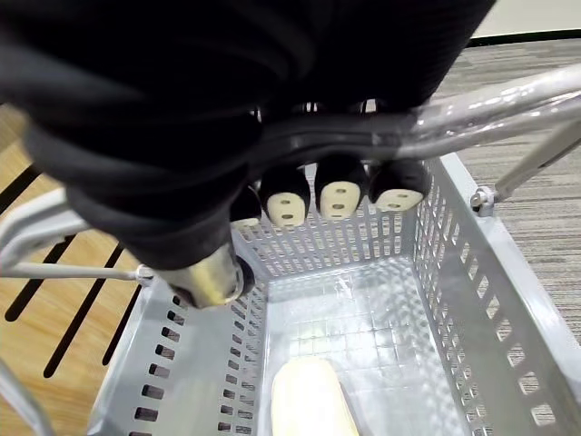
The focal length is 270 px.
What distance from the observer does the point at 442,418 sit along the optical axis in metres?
0.26

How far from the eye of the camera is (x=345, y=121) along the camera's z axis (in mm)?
75

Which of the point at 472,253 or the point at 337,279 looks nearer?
the point at 472,253

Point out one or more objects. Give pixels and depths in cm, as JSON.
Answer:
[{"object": "basket handle", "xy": [481, 108], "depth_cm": 7.1}]

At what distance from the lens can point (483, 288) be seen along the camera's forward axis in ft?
0.55

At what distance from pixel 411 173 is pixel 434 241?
0.20m

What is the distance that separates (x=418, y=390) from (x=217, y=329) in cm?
21.2

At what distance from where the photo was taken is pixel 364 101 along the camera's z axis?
0.07m

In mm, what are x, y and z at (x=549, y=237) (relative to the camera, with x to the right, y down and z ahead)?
(538, 18, 549)

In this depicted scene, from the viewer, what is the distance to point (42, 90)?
1.60 inches

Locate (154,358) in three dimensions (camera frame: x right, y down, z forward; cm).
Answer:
(-9.3, 9.4, 19.8)

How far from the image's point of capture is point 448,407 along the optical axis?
260 millimetres

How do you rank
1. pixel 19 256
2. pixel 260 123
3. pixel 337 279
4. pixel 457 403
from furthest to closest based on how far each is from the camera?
1. pixel 337 279
2. pixel 457 403
3. pixel 19 256
4. pixel 260 123

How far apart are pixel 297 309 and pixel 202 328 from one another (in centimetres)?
14.8

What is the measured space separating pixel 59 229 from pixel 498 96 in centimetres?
13.1

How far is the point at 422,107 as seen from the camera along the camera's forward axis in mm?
74

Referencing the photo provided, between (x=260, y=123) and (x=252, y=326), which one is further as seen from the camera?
(x=252, y=326)

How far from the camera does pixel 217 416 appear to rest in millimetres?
245
